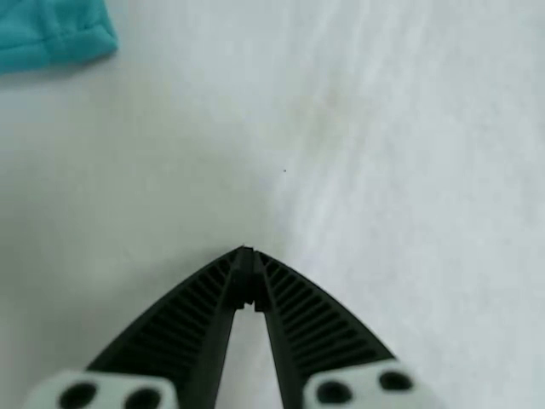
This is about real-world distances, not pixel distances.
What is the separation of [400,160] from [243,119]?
0.174ft

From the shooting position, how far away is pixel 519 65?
116 mm

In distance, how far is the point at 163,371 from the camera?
8.0 cm

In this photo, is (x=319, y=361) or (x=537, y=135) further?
(x=537, y=135)

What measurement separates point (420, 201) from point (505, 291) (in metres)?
0.040

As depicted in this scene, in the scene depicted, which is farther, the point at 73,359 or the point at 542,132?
the point at 73,359

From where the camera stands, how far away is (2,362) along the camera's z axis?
0.151 metres

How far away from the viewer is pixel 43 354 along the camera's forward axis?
0.149m

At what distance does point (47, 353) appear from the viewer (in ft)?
0.487

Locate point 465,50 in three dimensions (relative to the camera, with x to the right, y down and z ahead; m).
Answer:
(0.059, -0.047, 0.118)

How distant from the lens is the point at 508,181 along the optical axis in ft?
0.394

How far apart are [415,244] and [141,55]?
11.1cm

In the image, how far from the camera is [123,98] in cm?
13.3

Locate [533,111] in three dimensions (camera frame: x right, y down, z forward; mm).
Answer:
(80, -28, 117)

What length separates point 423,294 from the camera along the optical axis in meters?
0.127

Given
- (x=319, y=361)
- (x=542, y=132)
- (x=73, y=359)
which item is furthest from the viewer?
(x=73, y=359)

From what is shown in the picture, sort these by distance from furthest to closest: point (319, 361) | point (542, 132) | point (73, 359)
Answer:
point (73, 359) → point (542, 132) → point (319, 361)

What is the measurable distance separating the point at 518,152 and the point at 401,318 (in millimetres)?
64

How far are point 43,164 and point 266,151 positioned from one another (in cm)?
8.1

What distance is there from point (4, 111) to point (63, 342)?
0.289ft

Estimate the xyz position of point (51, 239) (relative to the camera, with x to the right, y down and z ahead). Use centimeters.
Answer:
(-8.1, 1.3, 14.3)

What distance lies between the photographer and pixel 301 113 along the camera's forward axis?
0.414ft
